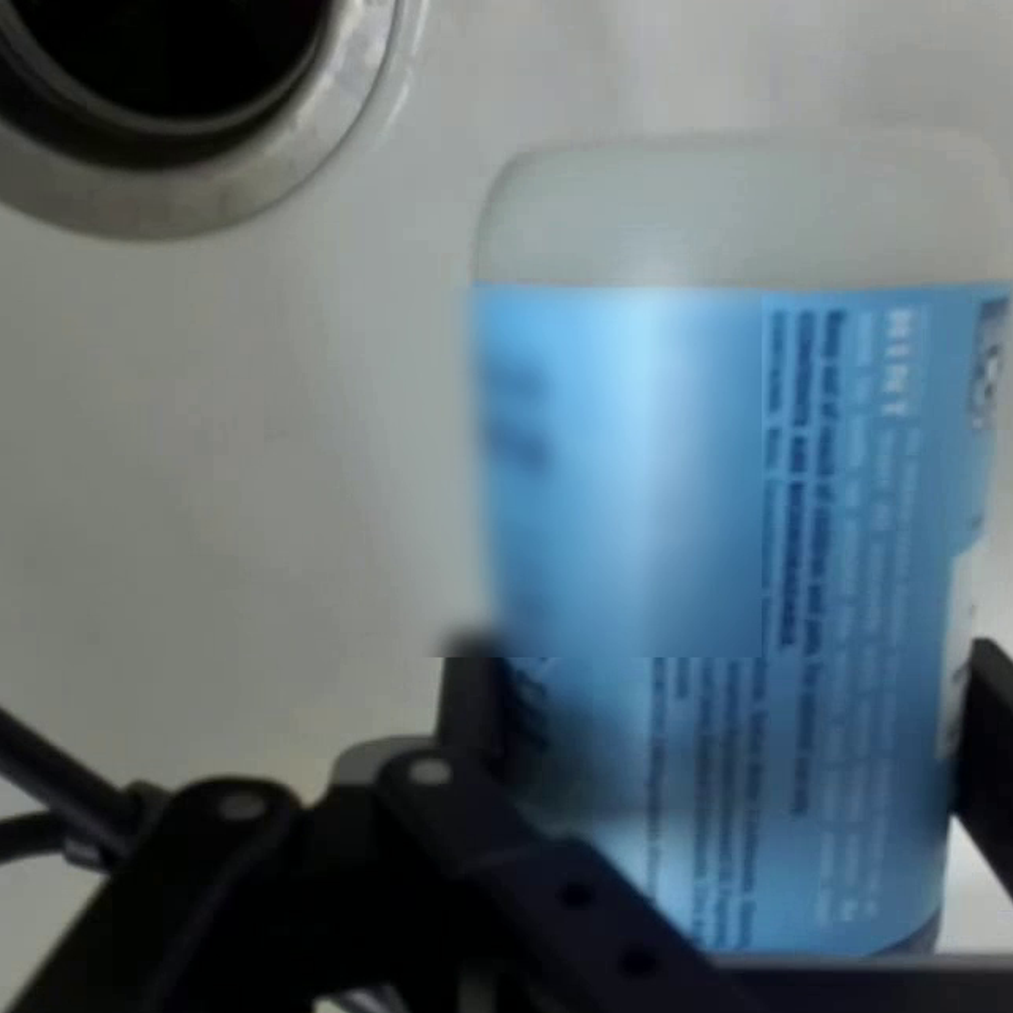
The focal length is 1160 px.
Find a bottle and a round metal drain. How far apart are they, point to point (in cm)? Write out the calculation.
Bottle: pixel (745, 538), depth ~ 12.9 cm
Round metal drain: pixel (143, 199), depth ~ 25.4 cm
Gap in the image plane ~ 13.1 cm
Depth gap = 25.4 - 12.9 = 12.5 cm
Straight-line distance = sqrt(gap in the image plane**2 + depth gap**2) = sqrt(13.1**2 + 12.5**2) = 18.1 cm
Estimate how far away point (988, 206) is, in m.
0.13
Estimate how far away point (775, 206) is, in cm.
12.3
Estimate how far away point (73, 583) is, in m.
0.30
